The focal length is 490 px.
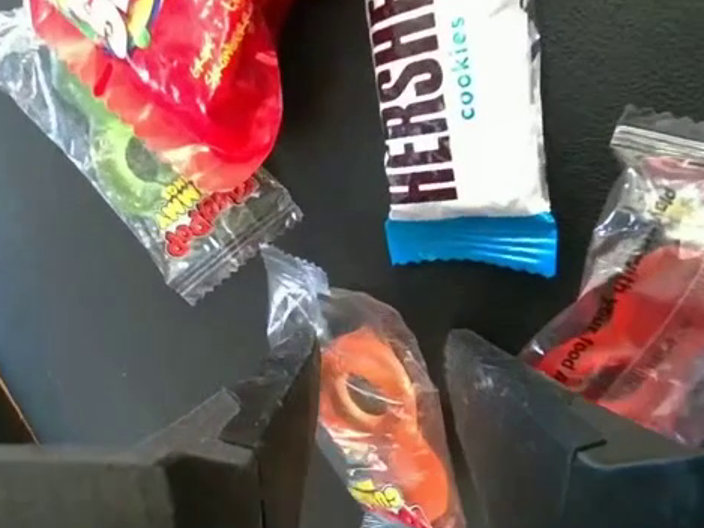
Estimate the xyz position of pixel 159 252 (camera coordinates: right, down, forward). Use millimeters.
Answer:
(-47, -3, 119)

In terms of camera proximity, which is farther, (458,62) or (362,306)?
(362,306)

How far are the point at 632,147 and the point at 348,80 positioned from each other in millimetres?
54

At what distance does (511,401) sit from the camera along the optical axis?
0.076m

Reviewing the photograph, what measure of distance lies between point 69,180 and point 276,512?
0.356 feet

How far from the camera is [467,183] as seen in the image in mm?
89

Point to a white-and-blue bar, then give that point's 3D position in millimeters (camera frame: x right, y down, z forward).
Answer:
[457, 122], at (19, -25, 86)

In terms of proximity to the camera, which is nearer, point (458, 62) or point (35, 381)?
point (458, 62)

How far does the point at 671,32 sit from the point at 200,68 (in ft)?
0.263

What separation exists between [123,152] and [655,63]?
10.5 centimetres

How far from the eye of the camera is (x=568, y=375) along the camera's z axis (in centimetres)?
9.5

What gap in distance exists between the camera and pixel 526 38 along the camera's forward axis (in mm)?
81

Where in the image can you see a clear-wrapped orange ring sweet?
(382, 423)

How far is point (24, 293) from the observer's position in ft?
0.478

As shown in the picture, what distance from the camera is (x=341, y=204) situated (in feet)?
0.346

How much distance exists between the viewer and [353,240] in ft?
0.350

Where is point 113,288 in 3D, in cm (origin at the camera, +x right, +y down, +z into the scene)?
(-6.6, 0.7, 13.3)

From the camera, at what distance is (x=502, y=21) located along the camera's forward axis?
0.264ft

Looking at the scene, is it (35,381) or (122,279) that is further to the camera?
(35,381)
